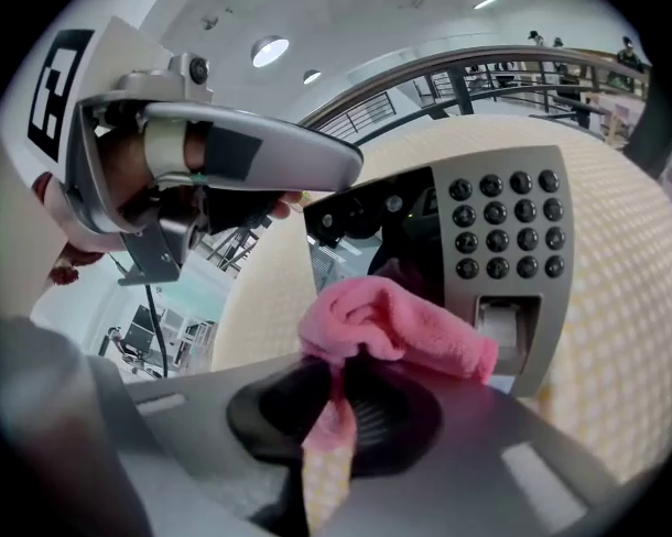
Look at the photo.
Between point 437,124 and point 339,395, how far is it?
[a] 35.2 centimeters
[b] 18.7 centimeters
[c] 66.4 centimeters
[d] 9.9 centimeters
[c] 66.4 centimeters
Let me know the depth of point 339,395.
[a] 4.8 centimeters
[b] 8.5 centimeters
[b] 8.5 centimeters
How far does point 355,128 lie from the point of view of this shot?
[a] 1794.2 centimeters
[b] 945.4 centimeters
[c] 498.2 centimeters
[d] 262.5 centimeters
[c] 498.2 centimeters
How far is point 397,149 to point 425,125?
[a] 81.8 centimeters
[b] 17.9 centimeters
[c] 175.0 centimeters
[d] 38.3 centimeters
[b] 17.9 centimeters
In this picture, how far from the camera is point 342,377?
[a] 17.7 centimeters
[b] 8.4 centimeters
[b] 8.4 centimeters
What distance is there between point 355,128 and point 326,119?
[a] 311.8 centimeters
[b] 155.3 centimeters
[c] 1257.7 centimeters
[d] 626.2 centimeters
[d] 626.2 centimeters
